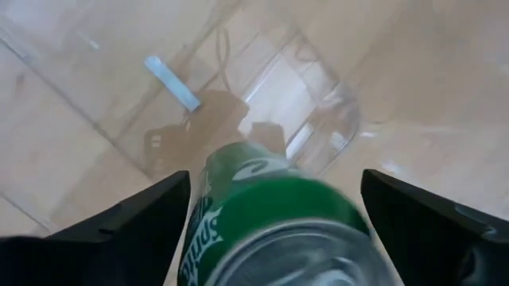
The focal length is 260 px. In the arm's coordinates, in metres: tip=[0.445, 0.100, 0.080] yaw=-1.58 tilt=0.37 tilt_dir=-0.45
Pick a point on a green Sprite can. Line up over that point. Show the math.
Green Sprite can: pixel (278, 233)
Where the gripper would land: (275, 187)
Offset right in the picture: about -0.011 m
Offset up in the picture: about -0.001 m
Picture right, in the arm's axes = (cos(yaw), sin(yaw)) = (cos(-1.58), sin(-1.58)) = (-0.009, -1.000)
Picture up, in the arm's axes = (-sin(yaw), cos(yaw)) = (1.000, -0.009)
Move = offset right * picture right + offset up * picture up = -0.011 * (-0.009, -1.000) + (-0.001) * (1.000, -0.009) = (-0.001, 0.011) m
New position = tip + move = (0.445, 0.100) + (-0.001, 0.011) = (0.444, 0.111) m
Length of the move = sqrt((-0.001)^2 + 0.011^2) = 0.011 m
Lined up already (within 0.02 m)? 0.011 < 0.02, so yes
